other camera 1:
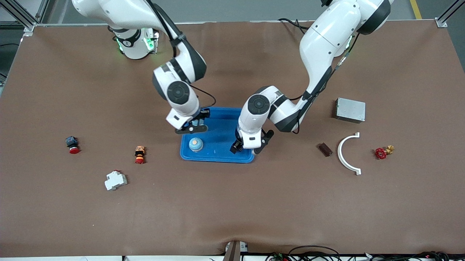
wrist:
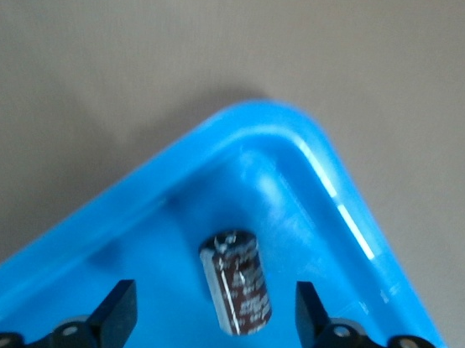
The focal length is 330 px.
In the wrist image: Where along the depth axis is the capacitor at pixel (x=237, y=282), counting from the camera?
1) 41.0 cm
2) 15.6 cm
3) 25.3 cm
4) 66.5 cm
2
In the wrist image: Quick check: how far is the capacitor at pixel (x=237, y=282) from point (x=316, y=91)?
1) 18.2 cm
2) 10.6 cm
2
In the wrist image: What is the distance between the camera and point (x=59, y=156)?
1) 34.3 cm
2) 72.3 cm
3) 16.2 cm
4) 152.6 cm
3
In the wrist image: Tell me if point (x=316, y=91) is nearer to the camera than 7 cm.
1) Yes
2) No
2
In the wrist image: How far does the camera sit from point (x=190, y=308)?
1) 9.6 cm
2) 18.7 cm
2
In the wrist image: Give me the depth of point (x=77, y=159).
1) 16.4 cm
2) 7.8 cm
1
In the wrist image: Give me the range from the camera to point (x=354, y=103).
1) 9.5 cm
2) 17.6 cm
2
